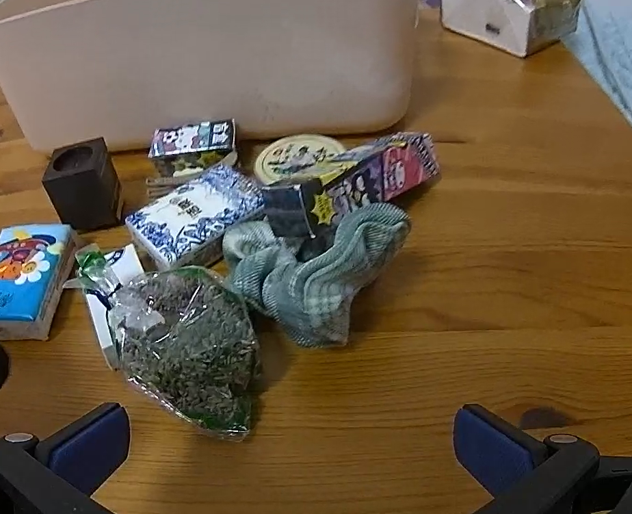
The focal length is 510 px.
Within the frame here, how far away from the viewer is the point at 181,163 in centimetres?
29.5

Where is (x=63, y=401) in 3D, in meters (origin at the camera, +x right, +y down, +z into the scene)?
(-0.111, 0.063, 0.199)

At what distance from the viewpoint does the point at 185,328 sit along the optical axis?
179mm

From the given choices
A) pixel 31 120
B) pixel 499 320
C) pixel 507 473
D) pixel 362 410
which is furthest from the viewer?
pixel 31 120

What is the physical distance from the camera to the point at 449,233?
0.847ft

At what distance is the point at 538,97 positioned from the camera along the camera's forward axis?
0.36 m

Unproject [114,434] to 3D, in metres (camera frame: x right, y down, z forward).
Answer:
(-0.048, 0.042, 0.109)

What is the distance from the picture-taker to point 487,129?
32.9 cm

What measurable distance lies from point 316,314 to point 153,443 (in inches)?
3.27

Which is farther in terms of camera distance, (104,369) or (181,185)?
(181,185)

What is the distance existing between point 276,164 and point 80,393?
155 mm

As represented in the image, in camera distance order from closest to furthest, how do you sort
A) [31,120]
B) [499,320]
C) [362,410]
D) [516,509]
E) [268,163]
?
1. [516,509]
2. [362,410]
3. [499,320]
4. [268,163]
5. [31,120]

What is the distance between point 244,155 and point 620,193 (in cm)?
24.0

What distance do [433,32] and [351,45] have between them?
237 millimetres

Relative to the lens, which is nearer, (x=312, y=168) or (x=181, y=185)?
(x=312, y=168)

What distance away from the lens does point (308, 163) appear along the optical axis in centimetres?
27.3

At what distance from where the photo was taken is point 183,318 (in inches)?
7.12

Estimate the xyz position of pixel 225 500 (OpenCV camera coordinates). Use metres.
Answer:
(-0.033, 0.088, 0.168)

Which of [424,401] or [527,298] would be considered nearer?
[424,401]

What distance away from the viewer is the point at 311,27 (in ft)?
0.84

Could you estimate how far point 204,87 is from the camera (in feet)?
0.94

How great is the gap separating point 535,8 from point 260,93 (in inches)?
10.69

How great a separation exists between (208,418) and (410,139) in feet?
0.58
